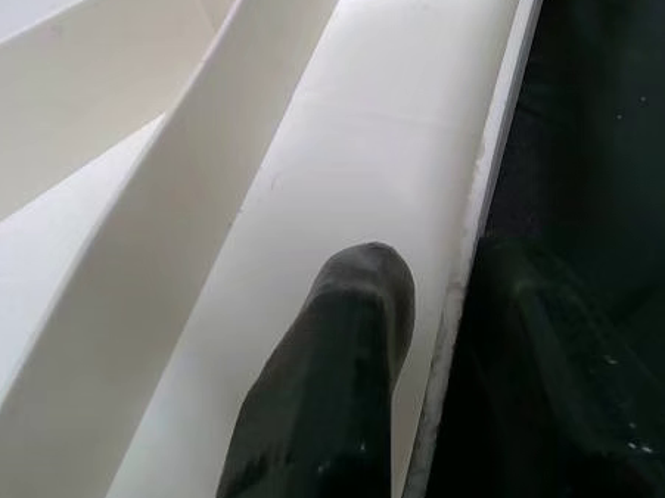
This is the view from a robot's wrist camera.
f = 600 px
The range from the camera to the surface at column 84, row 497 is 12.7 centimetres.
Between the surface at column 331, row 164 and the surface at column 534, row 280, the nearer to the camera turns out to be the surface at column 534, row 280.
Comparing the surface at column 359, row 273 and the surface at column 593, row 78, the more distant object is the surface at column 593, row 78.
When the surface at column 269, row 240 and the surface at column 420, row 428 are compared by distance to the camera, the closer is the surface at column 420, row 428.
